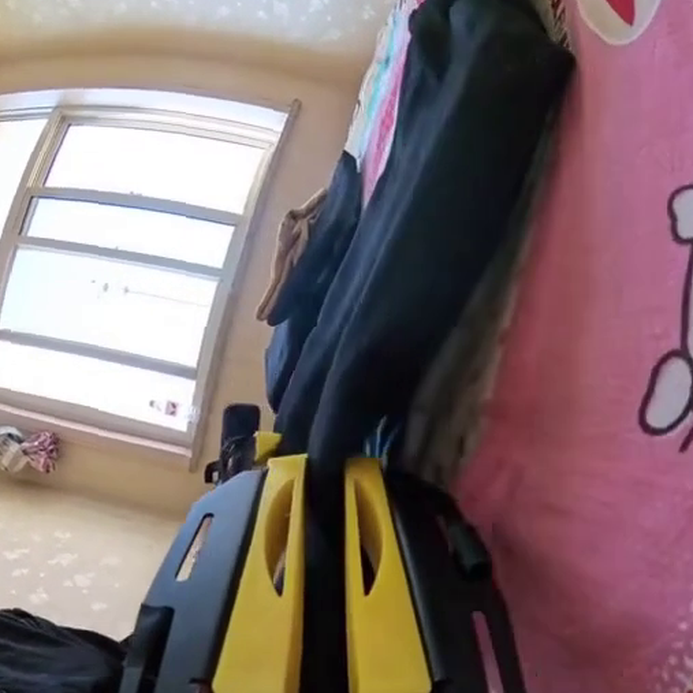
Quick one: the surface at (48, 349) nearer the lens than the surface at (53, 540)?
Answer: no
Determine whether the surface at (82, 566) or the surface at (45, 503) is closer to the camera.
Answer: surface at (82, 566)
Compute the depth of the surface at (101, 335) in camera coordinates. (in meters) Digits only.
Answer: 1.94
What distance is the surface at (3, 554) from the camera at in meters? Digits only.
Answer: 0.89
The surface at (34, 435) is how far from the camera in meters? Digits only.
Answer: 1.54
